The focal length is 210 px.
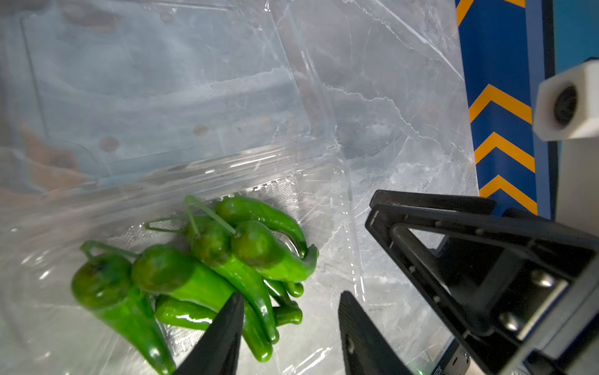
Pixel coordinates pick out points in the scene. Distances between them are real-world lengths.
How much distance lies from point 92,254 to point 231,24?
0.566 feet

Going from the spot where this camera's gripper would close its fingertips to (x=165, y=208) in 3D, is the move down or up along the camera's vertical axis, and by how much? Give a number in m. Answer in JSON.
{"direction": "up", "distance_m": 0.035}

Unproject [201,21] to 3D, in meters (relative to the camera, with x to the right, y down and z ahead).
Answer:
(-0.065, -0.108, 0.149)

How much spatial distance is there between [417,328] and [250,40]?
1.306 ft

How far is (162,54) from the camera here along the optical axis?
13.9cm

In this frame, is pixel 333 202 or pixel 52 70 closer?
pixel 52 70

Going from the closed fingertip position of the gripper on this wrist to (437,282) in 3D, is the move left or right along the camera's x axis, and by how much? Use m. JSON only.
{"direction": "right", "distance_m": 0.075}

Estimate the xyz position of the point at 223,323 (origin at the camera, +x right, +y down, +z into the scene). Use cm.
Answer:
(-2.4, 4.6, 7.4)

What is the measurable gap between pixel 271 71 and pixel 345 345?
0.18 metres

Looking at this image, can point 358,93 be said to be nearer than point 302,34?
No

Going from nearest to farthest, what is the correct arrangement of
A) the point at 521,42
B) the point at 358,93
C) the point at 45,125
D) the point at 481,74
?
the point at 45,125 < the point at 358,93 < the point at 521,42 < the point at 481,74

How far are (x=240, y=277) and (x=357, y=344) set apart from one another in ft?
0.27

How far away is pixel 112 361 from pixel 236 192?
12.7 cm

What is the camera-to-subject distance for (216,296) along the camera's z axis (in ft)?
0.42

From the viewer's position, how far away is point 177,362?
0.15 metres

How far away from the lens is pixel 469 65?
1.264ft

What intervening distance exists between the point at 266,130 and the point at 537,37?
441mm

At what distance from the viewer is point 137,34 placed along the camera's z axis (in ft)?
0.43

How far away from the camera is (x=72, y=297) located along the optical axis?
0.406ft

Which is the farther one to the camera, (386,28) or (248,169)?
(386,28)

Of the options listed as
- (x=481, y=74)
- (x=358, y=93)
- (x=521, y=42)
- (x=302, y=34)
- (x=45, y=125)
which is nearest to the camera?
(x=45, y=125)

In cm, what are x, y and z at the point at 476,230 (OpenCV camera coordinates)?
(9.1, 2.1, 10.4)

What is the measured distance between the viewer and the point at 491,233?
3.94 inches

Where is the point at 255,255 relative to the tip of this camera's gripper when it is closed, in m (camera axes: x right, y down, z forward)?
(-0.023, -0.012, 0.027)

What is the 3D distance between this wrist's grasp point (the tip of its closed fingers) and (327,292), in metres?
0.14

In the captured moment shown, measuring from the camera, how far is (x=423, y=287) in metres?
0.11

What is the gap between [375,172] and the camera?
243 mm
